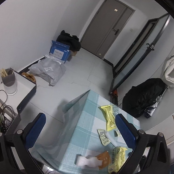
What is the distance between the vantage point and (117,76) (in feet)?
5.130

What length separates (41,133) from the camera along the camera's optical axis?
0.491 metres

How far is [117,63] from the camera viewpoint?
80.57 inches

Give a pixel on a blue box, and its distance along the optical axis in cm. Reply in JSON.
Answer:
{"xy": [60, 51], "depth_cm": 107.3}

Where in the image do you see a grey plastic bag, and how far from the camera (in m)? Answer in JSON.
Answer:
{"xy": [49, 71], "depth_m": 0.782}

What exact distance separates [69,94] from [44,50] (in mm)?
686

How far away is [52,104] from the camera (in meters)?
0.703

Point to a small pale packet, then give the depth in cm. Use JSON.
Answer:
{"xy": [104, 136], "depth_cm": 26.6}

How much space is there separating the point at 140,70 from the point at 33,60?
54.40 inches

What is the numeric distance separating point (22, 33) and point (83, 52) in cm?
172.6

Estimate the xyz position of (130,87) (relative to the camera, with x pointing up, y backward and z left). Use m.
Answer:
(0.000, -1.002, -0.590)

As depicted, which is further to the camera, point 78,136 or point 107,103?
point 107,103

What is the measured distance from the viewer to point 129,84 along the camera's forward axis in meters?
1.066

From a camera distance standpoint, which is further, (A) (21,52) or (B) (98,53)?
(B) (98,53)

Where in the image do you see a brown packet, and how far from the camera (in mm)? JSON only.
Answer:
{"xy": [104, 160], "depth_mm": 209}

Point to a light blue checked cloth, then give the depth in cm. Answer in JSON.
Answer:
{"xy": [84, 107], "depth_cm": 33.2}

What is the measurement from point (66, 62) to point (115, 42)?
62.28 inches

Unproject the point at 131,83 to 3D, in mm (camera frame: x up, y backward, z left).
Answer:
(50, -1028, -614)

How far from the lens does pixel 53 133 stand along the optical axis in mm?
543

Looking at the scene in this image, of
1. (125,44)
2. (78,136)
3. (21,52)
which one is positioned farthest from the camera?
(125,44)

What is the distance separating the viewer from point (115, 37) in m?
1.916

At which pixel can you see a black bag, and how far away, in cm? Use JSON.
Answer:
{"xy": [144, 96], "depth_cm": 53.7}

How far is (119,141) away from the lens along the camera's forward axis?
29.8 centimetres
